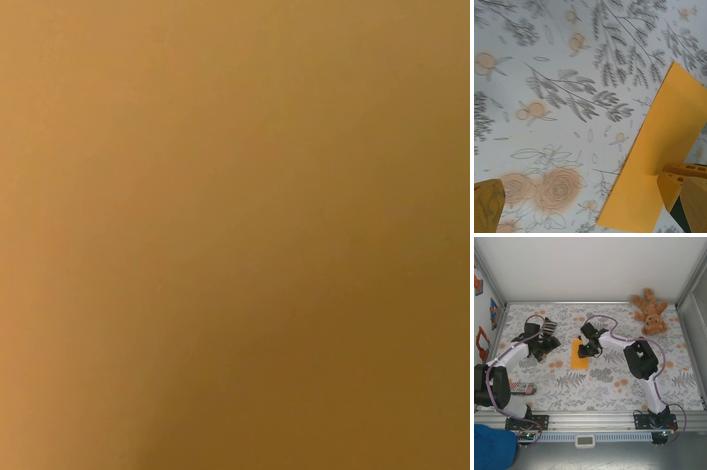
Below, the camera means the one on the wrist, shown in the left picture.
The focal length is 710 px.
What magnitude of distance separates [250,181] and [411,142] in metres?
0.018

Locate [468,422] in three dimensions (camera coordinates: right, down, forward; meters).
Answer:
(0.026, 0.021, 0.080)

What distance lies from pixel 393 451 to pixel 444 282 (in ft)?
0.067

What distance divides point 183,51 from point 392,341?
41 millimetres

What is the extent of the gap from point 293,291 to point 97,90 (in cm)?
3.4

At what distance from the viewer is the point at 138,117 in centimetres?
8.7

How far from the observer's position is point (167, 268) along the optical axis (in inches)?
3.45

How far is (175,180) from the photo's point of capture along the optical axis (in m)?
0.086

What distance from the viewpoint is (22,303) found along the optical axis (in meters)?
0.094

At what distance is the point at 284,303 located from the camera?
0.277 feet

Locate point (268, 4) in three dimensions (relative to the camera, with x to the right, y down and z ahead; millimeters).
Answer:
(3, -25, 82)

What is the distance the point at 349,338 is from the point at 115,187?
3.4 centimetres

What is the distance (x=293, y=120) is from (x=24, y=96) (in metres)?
0.035

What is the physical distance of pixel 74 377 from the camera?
0.304 feet

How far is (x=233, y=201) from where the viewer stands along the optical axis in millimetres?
85

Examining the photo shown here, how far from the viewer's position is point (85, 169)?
89 mm

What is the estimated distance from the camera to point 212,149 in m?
0.085

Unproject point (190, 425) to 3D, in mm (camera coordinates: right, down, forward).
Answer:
(-6, 24, 89)
